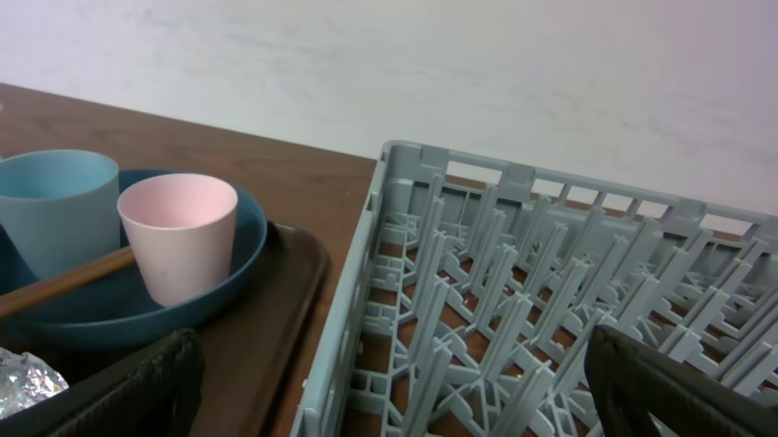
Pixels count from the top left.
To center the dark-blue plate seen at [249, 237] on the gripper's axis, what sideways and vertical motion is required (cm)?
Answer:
11.6 left, 8.3 down
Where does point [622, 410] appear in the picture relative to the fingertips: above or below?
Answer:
below
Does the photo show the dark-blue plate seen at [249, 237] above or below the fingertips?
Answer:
above
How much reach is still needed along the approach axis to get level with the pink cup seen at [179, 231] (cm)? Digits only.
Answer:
14.5
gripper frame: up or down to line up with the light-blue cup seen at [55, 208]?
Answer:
down
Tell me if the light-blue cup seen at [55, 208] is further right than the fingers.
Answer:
no
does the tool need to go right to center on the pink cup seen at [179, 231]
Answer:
no
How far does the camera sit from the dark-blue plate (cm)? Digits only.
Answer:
33.4
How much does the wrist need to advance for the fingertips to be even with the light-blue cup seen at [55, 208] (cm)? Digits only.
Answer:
15.6
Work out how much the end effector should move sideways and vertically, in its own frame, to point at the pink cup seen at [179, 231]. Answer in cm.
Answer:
12.9 left, 3.8 down
